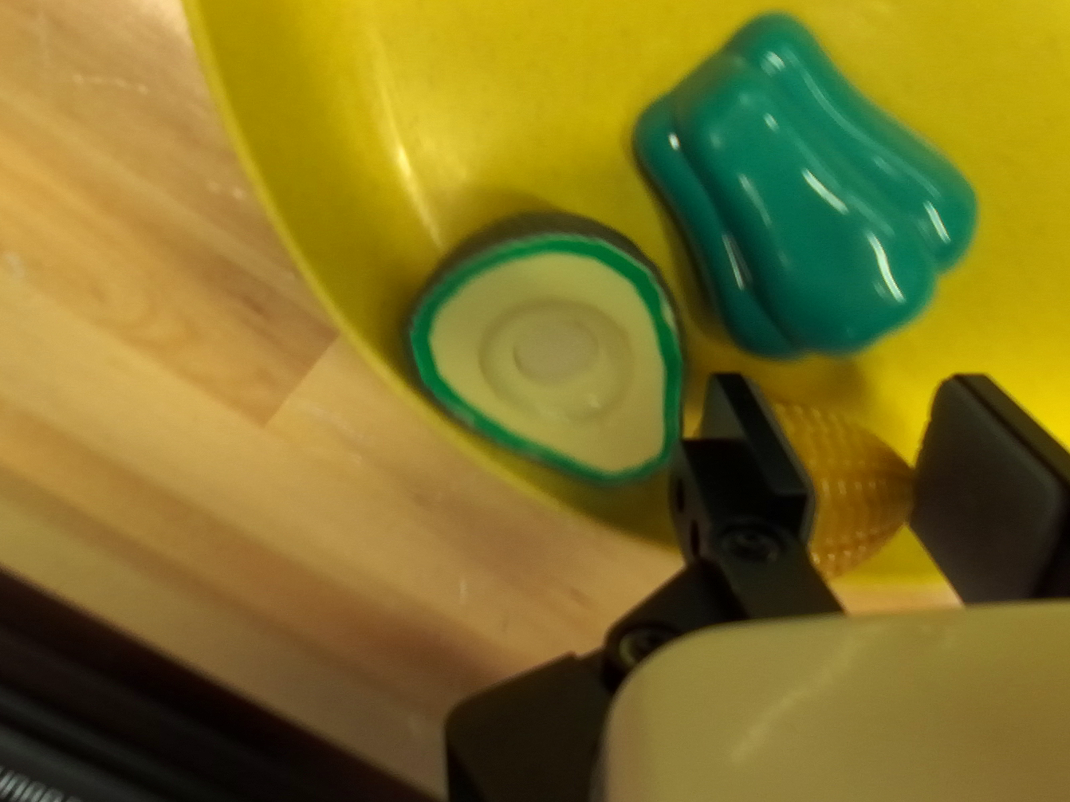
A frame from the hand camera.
**Question:** From the camera, how far is the teal toy bell pepper at (821, 204)?
**Answer:** Its depth is about 14.0 cm.

**Question:** Along whichever side is longest, how long is the teal toy bell pepper at (821, 204)?
**Answer:** around 5.6 cm

